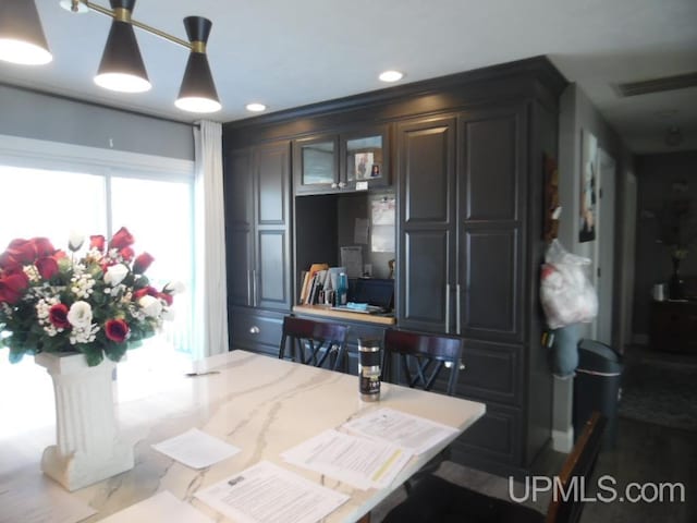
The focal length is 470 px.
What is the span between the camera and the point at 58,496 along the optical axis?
112 cm

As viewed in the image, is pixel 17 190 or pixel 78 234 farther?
pixel 17 190

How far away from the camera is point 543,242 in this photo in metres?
2.78

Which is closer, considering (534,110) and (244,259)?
(534,110)

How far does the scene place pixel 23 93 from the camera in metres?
2.93

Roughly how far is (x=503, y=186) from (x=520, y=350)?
93 centimetres

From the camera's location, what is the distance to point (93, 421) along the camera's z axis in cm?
120

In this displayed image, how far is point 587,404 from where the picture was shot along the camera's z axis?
3061mm

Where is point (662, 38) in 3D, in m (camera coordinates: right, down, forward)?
(1.54, -1.09, 2.28)

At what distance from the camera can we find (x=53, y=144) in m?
3.06

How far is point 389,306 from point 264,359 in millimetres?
1234

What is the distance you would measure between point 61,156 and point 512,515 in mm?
3290

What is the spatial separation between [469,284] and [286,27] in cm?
171

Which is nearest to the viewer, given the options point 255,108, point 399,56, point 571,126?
point 399,56

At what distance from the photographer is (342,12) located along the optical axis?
2.00 metres

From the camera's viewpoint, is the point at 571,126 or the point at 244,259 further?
the point at 244,259

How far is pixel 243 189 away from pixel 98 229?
116cm

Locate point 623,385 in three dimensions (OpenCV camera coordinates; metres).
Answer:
(2.56, 1.15, 4.33)

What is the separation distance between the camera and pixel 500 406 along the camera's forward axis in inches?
107

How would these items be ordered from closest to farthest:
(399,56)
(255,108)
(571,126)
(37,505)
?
(37,505) < (399,56) < (571,126) < (255,108)

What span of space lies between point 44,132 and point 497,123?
2.85 metres

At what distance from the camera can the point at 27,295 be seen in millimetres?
1118

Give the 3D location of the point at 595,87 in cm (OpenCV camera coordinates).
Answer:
(162, -114, 306)
